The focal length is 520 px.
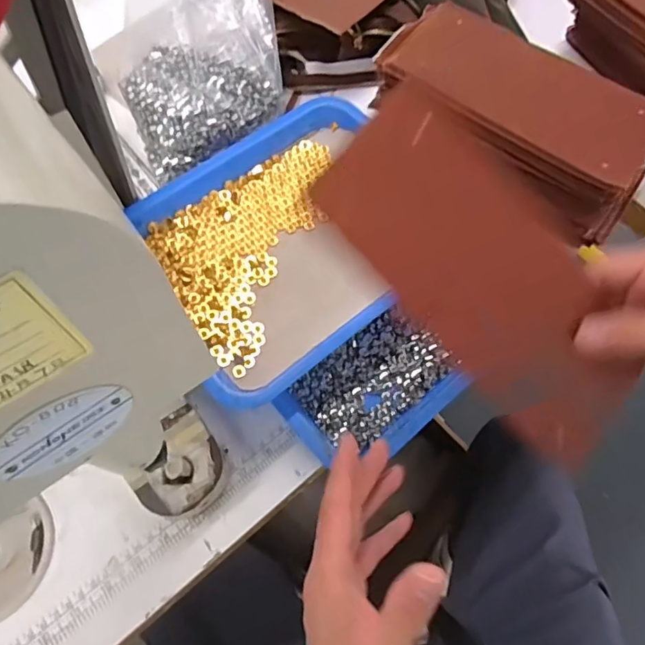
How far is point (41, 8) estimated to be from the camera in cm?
33.3

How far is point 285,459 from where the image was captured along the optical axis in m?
0.449

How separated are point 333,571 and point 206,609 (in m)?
0.312

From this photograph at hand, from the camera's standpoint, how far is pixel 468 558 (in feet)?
2.040

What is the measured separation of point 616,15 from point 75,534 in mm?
706

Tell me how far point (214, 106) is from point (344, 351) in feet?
0.907

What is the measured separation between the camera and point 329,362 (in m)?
0.471

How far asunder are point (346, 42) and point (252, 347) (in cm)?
36.4

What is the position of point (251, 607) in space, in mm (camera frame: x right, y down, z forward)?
(-73, 301, 558)

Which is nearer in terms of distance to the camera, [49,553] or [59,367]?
[59,367]

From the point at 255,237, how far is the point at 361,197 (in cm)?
20.5

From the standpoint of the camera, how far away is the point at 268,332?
460 millimetres

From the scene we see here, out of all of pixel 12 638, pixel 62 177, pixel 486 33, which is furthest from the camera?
pixel 486 33

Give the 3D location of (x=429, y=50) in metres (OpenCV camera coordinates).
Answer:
(0.107, -0.269, 0.510)

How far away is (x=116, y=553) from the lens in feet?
1.378

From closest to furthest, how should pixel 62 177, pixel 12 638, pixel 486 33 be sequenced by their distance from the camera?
pixel 62 177
pixel 12 638
pixel 486 33

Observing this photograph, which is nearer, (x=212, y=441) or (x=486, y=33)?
(x=212, y=441)

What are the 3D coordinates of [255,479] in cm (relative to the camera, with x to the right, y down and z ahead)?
(-5.6, 13.2, 44.5)

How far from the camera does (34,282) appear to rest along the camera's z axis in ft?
0.443

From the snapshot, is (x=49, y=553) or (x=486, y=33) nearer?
(x=49, y=553)

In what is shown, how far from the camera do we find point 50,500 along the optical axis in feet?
1.420

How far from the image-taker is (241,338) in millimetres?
456

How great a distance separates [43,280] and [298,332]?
0.324 meters
